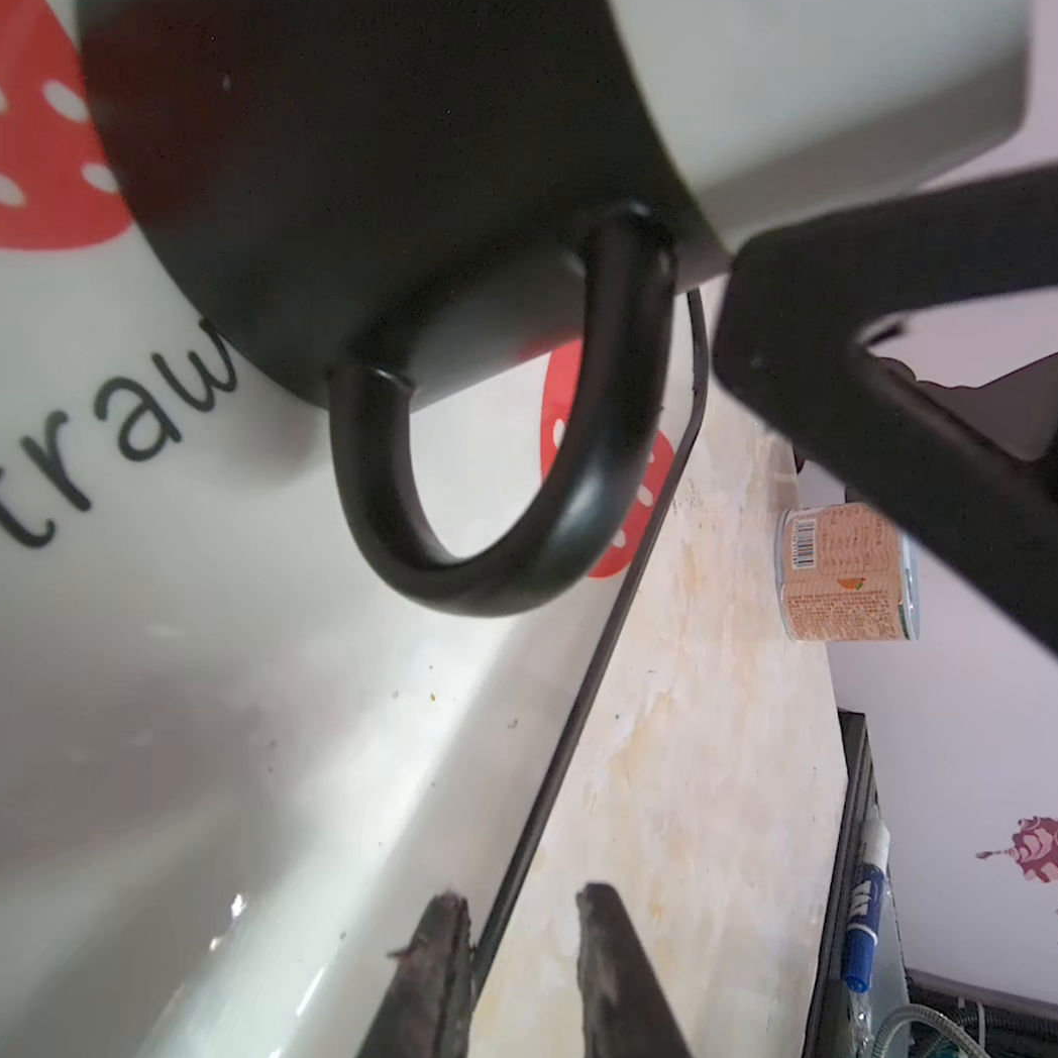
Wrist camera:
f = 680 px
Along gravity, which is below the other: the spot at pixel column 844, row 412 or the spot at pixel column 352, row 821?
spot at pixel column 352, row 821
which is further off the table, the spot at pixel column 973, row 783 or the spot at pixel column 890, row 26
spot at pixel column 890, row 26
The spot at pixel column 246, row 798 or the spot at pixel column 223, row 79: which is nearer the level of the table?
spot at pixel column 246, row 798
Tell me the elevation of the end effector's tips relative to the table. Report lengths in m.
0.041
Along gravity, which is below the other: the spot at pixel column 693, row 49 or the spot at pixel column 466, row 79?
spot at pixel column 466, row 79
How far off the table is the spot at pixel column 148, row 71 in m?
0.018
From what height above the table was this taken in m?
0.100
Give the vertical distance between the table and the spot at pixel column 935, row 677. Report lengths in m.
0.056
